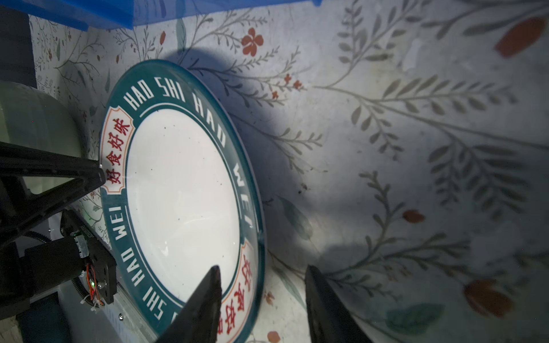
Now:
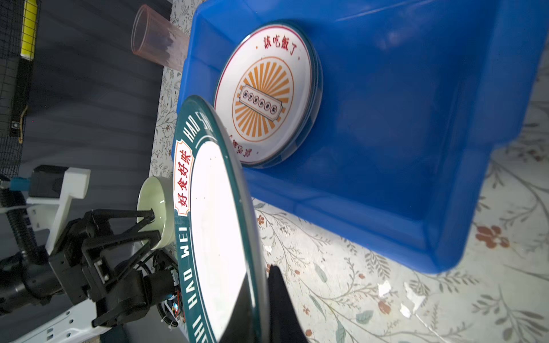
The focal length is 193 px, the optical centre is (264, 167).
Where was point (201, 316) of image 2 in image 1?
moved
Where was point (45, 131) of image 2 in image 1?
out of view
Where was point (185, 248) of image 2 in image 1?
moved
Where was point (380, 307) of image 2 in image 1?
[471, 298]
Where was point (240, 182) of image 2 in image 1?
moved
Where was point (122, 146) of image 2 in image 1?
out of view
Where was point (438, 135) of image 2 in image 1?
out of view
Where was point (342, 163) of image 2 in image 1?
out of view
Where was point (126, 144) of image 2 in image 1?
out of view
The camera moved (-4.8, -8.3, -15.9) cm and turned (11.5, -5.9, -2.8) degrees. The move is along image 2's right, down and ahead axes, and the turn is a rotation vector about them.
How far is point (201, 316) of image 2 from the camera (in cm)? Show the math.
In image 1: it moved, so can't triangulate
Depth by eye ≈ 17.7 cm
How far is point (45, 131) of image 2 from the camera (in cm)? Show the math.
In image 1: out of view, so can't triangulate
Depth by eye ≈ 48.4 cm
